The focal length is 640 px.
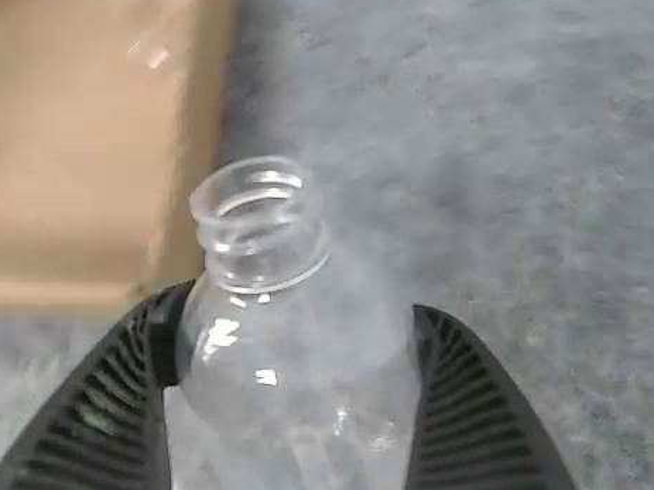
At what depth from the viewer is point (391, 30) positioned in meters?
0.259

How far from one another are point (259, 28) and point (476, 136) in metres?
0.103

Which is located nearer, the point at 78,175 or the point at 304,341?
the point at 304,341

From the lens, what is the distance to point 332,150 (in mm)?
248

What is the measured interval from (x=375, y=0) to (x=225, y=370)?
0.195 metres

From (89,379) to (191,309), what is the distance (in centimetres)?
2.7

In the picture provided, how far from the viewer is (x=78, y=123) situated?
0.274 metres

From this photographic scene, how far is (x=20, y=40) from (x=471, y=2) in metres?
0.205

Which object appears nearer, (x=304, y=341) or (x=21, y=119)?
(x=304, y=341)

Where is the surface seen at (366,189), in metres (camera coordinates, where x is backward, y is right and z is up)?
(-0.242, 0.015, 0.021)

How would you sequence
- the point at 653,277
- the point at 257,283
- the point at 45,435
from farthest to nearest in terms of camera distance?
1. the point at 653,277
2. the point at 257,283
3. the point at 45,435

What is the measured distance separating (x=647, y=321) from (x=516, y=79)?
10.0cm

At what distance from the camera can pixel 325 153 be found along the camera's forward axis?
0.248 m

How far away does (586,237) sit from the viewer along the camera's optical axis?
0.743 feet

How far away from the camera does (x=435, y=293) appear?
0.750 ft

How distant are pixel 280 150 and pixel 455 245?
7.8 centimetres

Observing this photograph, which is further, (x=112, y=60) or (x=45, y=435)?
(x=112, y=60)

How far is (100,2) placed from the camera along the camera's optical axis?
11.18 inches

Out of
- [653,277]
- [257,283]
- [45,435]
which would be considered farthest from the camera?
[653,277]

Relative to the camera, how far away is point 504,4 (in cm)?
25.5

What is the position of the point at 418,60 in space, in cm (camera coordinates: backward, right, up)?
(-25.4, 3.7, 7.5)

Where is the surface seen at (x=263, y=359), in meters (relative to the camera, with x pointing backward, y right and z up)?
(-0.122, -0.012, -0.022)

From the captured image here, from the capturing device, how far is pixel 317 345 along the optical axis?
12.3 cm
